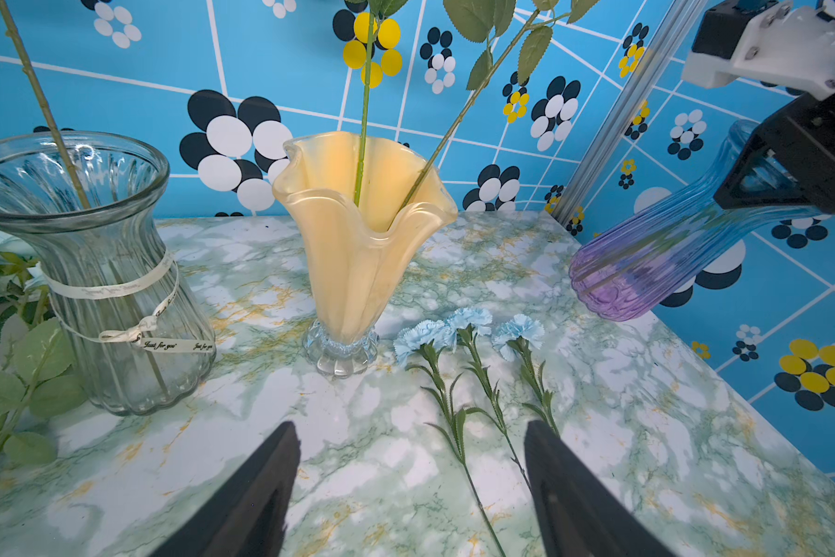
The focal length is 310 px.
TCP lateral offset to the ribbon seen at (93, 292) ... Left 0.207 m
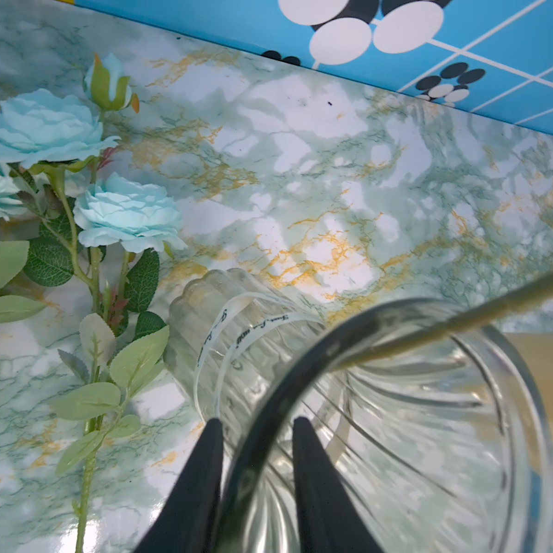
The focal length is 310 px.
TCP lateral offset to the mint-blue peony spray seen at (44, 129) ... Left 0.113 m
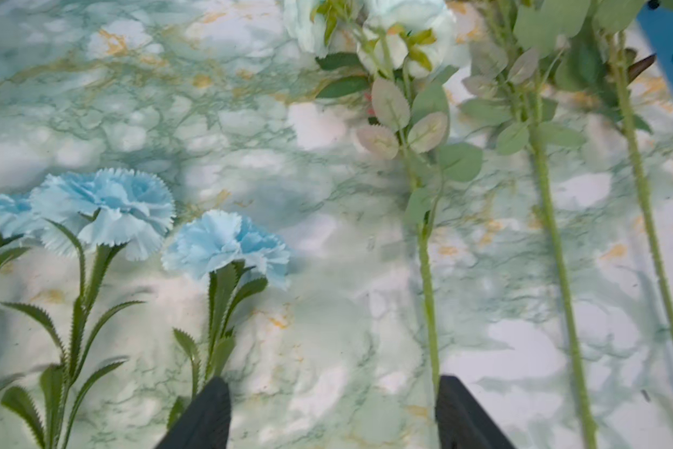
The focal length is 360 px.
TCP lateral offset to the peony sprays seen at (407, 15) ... Right 0.060 m
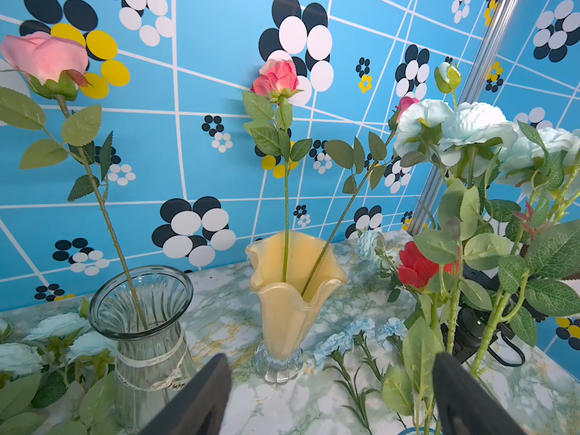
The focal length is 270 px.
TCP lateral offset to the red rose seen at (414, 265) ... Right 0.103 m
